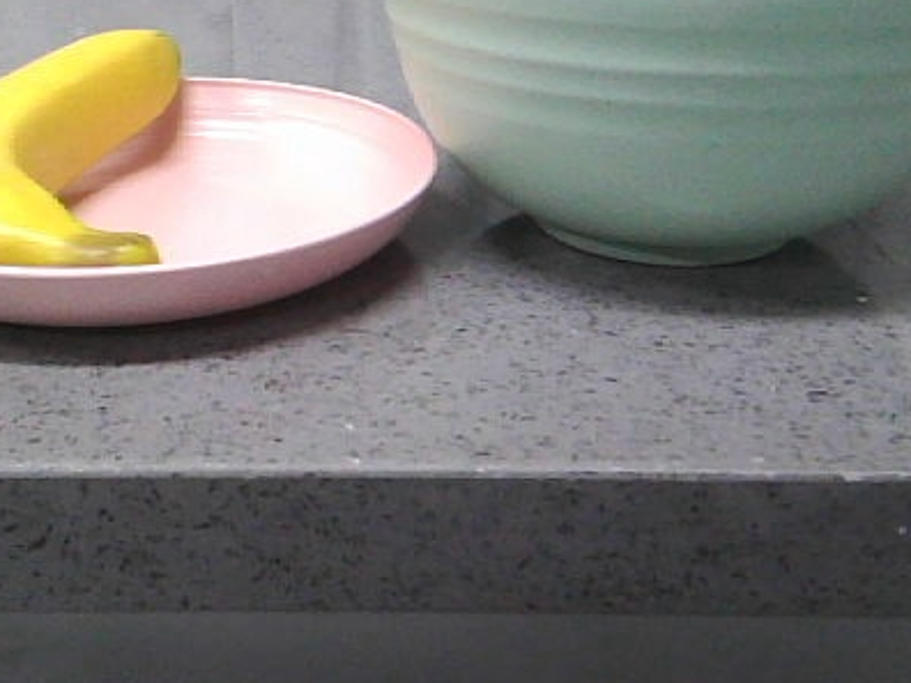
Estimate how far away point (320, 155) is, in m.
0.435
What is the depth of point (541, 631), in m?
0.293
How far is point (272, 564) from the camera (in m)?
0.261
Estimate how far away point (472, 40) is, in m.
0.306
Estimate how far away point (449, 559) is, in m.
0.259
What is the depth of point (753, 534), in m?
0.256
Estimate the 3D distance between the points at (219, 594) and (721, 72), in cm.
17.4
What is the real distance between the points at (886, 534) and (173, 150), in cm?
29.8
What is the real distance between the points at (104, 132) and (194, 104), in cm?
7.0
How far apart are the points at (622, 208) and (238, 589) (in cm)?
14.5
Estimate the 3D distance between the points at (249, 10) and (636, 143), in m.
0.598
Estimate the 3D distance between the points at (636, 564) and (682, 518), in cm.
1.5
